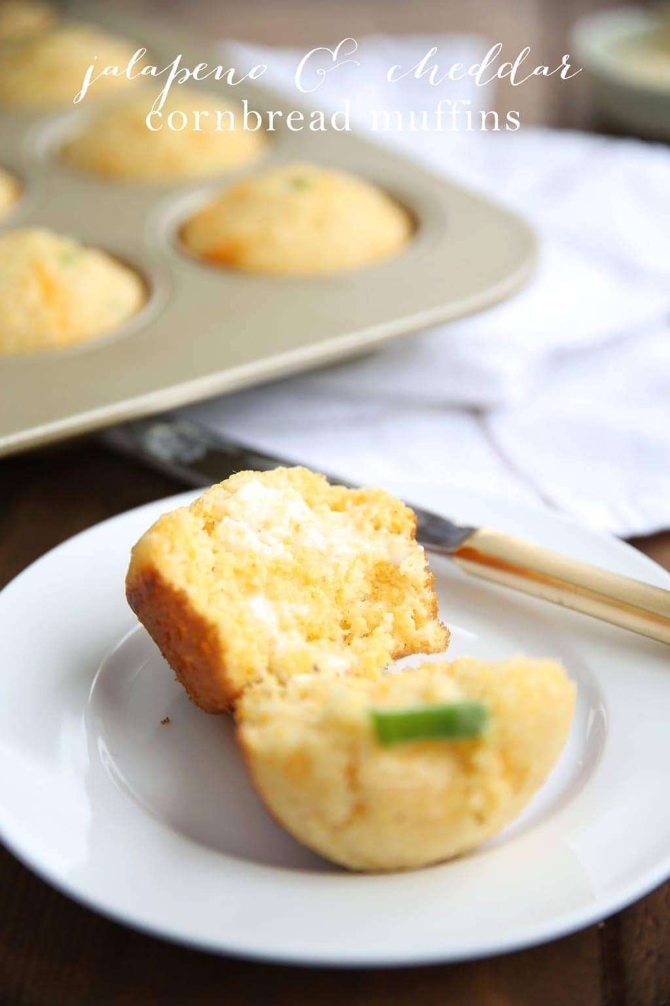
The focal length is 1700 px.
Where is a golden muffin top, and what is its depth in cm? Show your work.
Location: (298, 223)
Edge pixels: (182, 229), (411, 219)
Size in pixels = √((411 - 182)² + (229 - 219)²) = 229 px
True size ≈ 7.1 cm
Depth = focal length × true size / size in pixels = 1700 × 7.1 / 229 = 52.7 cm
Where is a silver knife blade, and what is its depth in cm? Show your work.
Location: (233, 457)
Edge pixels: (106, 429), (468, 535)
Size in pixels = √((468 - 106)² + (535 - 429)²) = 377 px
True size ≈ 9.6 cm
Depth = focal length × true size / size in pixels = 1700 × 9.6 / 377 = 43.3 cm
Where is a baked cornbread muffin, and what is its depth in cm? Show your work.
Location: (405, 778)
Edge pixels: (254, 778), (568, 729)
Size in pixels = √((568 - 254)² + (778 - 729)²) = 318 px
True size ≈ 5.7 cm
Depth = focal length × true size / size in pixels = 1700 × 5.7 / 318 = 30.5 cm
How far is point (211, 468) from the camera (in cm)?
42.4
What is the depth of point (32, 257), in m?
0.478
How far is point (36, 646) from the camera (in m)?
0.351
